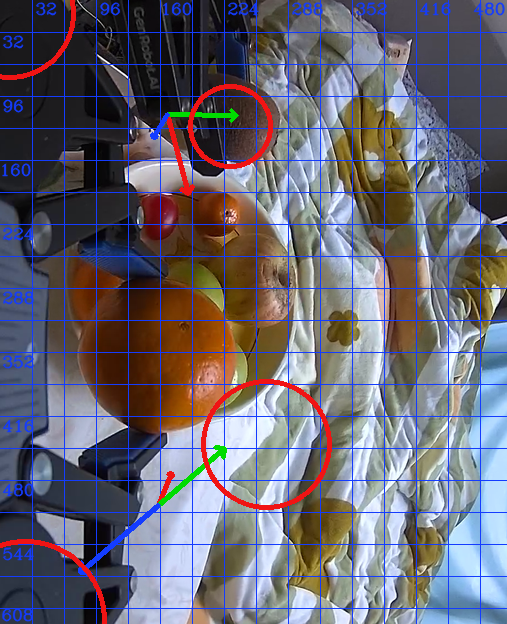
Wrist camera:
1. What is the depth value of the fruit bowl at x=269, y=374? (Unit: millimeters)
319 millimeters
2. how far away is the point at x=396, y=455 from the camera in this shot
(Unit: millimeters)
744 millimeters
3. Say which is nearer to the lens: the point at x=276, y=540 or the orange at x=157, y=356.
The orange at x=157, y=356
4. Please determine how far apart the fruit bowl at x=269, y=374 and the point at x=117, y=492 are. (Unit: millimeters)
237 millimeters
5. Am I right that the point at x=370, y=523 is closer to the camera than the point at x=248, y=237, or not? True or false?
False
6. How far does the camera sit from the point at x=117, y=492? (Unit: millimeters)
86 millimeters
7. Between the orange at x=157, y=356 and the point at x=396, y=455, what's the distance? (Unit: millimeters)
750 millimeters
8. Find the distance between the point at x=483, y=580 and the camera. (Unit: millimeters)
943 millimeters
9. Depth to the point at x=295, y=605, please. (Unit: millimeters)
486 millimeters
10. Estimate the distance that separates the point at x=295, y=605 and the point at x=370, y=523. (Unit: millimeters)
303 millimeters
